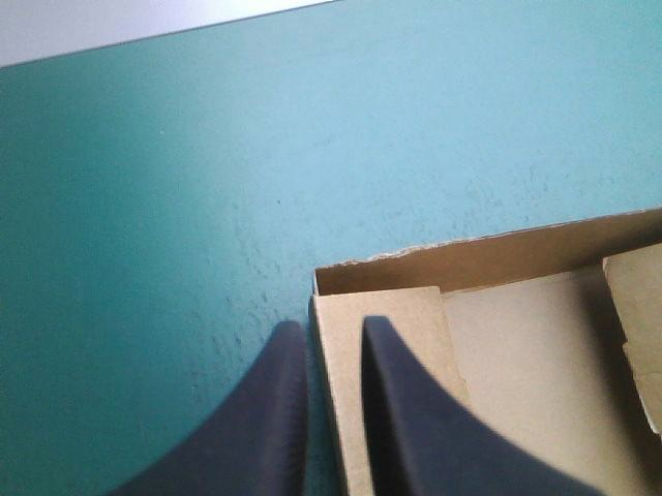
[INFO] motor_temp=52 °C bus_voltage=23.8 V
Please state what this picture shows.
The picture shows part of an open cardboard box on a blue-green surface, with dark, blurred gripper fingers in the foreground.
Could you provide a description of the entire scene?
An open brown cardboard box with its flaps folded inward occupies the lower right of a blue-green surface. Two dark, out-of-focus gripper fingers extend into view from the bottom. A pale area is visible beyond the edge of the surface at the upper left.
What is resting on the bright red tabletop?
The surface is teal, not red; a cardboard box rests on it.
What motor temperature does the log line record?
52 °C
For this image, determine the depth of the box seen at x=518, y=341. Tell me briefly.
The distance between the lens and the box seen at x=518, y=341 is 0.393 m.
